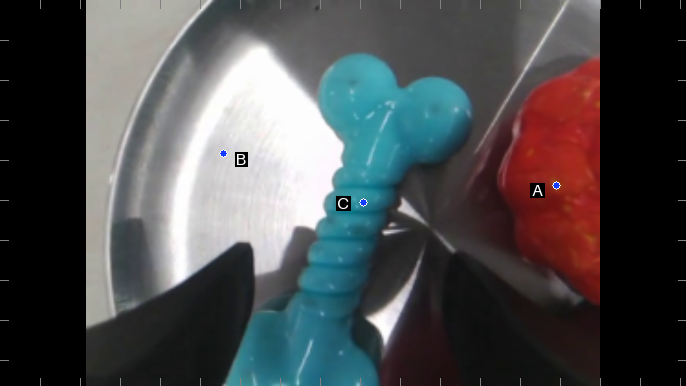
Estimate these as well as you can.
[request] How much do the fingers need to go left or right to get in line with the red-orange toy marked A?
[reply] Right: 6.3 cm
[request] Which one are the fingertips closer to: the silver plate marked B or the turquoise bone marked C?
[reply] The turquoise bone
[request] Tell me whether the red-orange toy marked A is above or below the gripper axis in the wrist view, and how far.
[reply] Up: 2.9 cm
